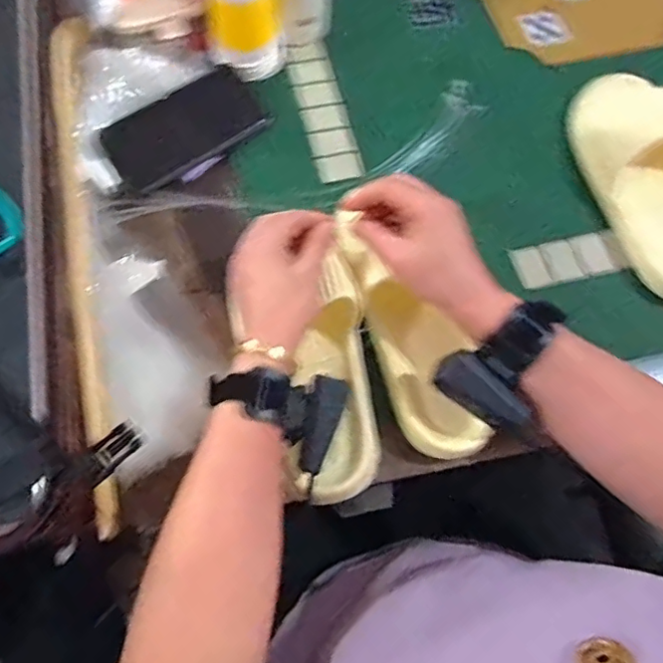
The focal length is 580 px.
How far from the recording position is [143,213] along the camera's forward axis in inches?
20.76

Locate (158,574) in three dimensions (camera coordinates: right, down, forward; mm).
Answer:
(-100, 138, 342)

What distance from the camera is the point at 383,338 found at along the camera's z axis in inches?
19.33

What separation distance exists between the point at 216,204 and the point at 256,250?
0.446ft

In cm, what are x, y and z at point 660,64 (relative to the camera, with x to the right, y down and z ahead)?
(35.4, -29.0, 61.7)

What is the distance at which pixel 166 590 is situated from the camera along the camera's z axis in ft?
1.110

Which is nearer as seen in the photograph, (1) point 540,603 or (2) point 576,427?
(1) point 540,603

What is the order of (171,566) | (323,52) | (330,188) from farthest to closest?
(323,52), (330,188), (171,566)

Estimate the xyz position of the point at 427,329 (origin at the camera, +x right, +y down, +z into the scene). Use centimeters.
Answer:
(7.7, -0.4, 47.4)

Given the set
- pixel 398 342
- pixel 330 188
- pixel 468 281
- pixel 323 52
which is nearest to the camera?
pixel 468 281

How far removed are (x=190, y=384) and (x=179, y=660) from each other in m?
0.196

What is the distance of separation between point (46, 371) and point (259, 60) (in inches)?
15.76

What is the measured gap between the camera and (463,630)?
362 mm

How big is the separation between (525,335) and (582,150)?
26.1 centimetres

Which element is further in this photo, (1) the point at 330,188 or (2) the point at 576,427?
(1) the point at 330,188

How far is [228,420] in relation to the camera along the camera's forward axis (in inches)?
15.19

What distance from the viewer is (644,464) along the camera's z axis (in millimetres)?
414

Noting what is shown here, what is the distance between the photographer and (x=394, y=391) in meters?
0.483

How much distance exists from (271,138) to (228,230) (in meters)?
0.111

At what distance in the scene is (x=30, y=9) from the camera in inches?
18.60

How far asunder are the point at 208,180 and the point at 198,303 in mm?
133

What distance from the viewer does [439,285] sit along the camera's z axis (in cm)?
43.8
